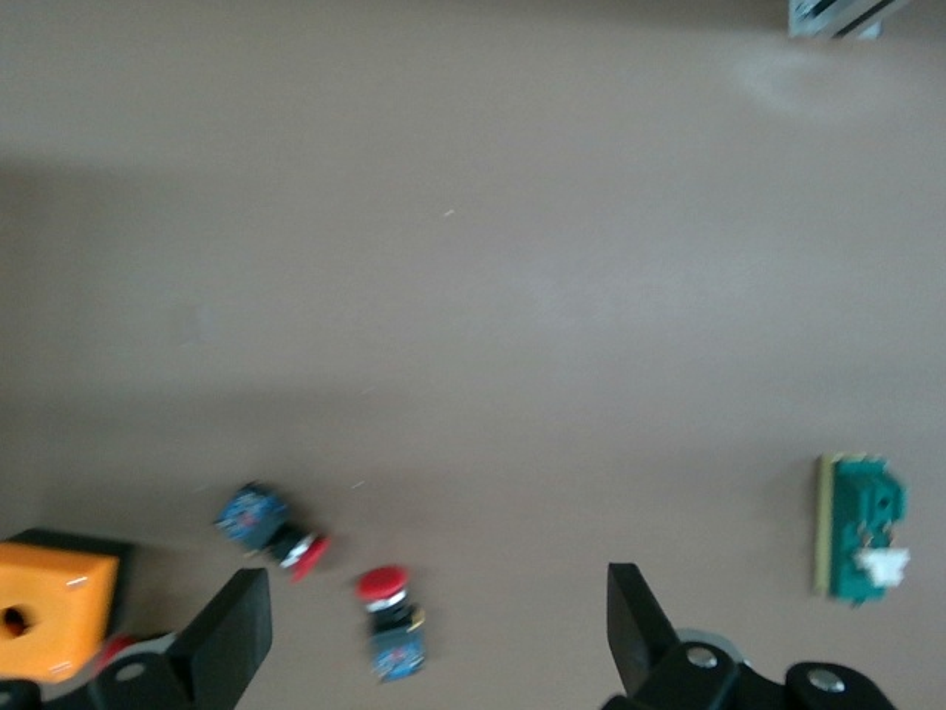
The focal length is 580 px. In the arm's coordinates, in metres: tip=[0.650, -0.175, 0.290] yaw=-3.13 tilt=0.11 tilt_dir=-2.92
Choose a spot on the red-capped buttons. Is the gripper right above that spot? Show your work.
Red-capped buttons: pixel (388, 613)
Spot straight below the gripper: (427, 417)
Gap right in the picture ≈ -0.035 m
Gap up in the picture ≈ -0.146 m
Picture right, in the arm's axes = (cos(yaw), sin(yaw)) = (cos(-3.13), sin(-3.13)) = (-1.000, -0.012)
Picture up, in the arm's axes = (-sin(yaw), cos(yaw)) = (0.012, -1.000)
Move = gap right × picture right + gap up × picture up = -0.035 × (-1.000, -0.012) + (-0.146) × (0.012, -1.000) = (0.033, 0.146) m
Target = tip + move = (0.650, -0.175) + (0.033, 0.146) = (0.683, -0.029) m
Length of the move = √(0.033² + 0.146²) = 0.150 m
Lined up (within 0.02 m)? 0.150 ≥ 0.02, so no
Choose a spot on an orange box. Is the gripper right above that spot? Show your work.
Orange box: pixel (53, 604)
Spot straight below the gripper: (427, 417)
Gap right in the picture ≈ -0.247 m
Gap up in the picture ≈ -0.104 m
Picture right, in the arm's axes = (cos(yaw), sin(yaw)) = (cos(-3.13), sin(-3.13)) = (-1.000, -0.012)
Picture up, in the arm's axes = (-sin(yaw), cos(yaw)) = (0.012, -1.000)
Move = gap right × picture right + gap up × picture up = -0.247 × (-1.000, -0.012) + (-0.104) × (0.012, -1.000) = (0.246, 0.107) m
Target = tip + move = (0.650, -0.175) + (0.246, 0.107) = (0.896, -0.068) m
Length of the move = √(0.246² + 0.107²) = 0.268 m
Lined up (within 0.02 m)? 0.268 ≥ 0.02, so no
